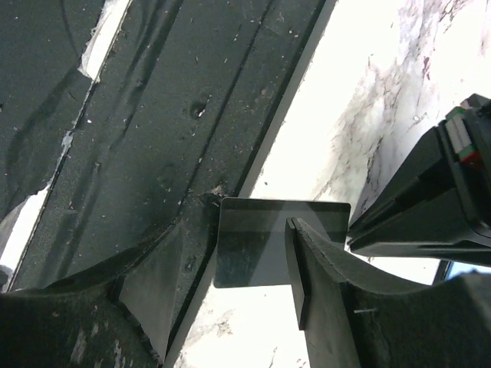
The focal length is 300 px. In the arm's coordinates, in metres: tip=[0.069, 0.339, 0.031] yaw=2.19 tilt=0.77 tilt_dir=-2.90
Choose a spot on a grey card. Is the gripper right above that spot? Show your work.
Grey card: at (261, 252)
Spot straight below the gripper: (226, 216)
Offset right in the image ~ 0.021 m
Offset up in the image ~ -0.025 m
Image right, in the arm's axes = (cos(yaw), sin(yaw)) = (cos(2.19), sin(2.19)) = (-0.580, 0.814)
Image up, in the arm's axes = (-sin(yaw), cos(yaw)) = (-0.814, -0.580)
Move = offset right * image right + offset up * image up = 0.021 * (-0.580, 0.814) + (-0.025) * (-0.814, -0.580) = (0.008, 0.032) m
Goal = tip + move = (0.069, 0.339) + (0.008, 0.032) = (0.077, 0.371) m
Length of the move = sqrt(0.008**2 + 0.032**2) = 0.033 m
Lined up (within 0.02 m)? 0.033 >= 0.02, so no
